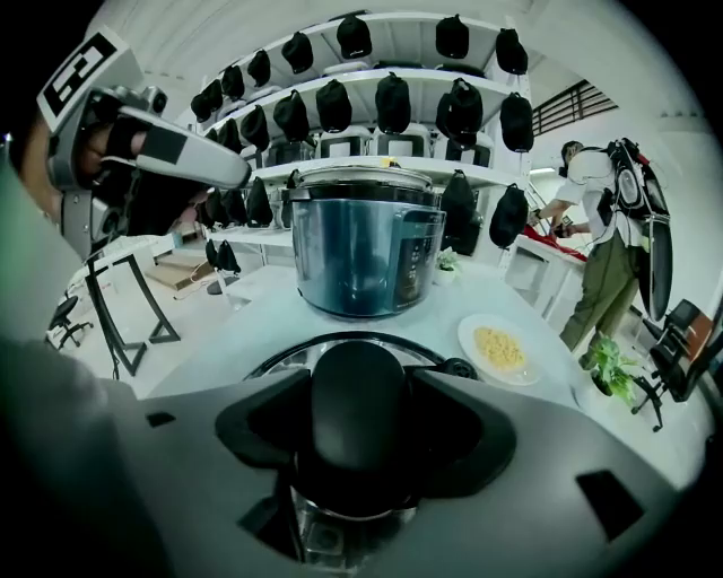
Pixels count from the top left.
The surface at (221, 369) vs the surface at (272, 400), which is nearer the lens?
the surface at (272, 400)
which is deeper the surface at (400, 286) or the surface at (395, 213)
the surface at (400, 286)
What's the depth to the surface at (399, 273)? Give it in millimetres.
219 millimeters
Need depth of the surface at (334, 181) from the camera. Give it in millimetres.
178 millimeters
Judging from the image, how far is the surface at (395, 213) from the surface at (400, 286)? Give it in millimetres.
96 millimeters
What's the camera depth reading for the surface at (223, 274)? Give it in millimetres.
1258 millimeters
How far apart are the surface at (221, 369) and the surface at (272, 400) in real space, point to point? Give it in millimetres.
174 millimeters
